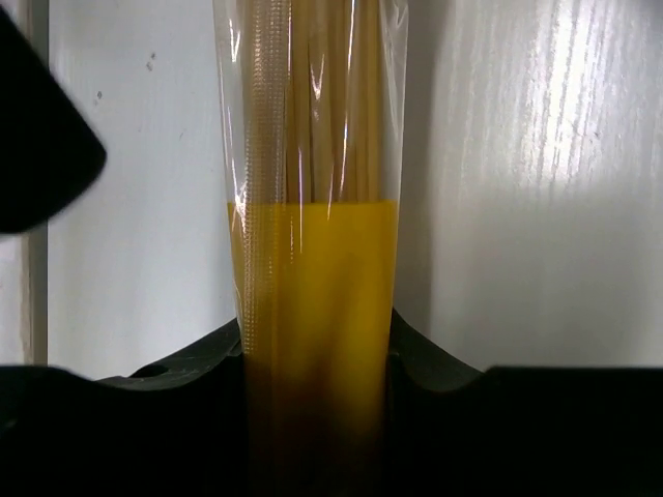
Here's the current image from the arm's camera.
camera depth of the spot at 455,19 = 132 millimeters
Euclidean the spot at 455,19–the spot at 608,124 = 58 millimeters
lens-to-spot at 135,250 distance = 206 millimeters
the spot at 126,272 camera range = 209 millimeters
the spot at 375,141 distance to camera = 93 millimeters
depth to the spot at 608,124 = 116 millimeters
the spot at 135,250 ↔ the spot at 485,88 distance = 177 millimeters
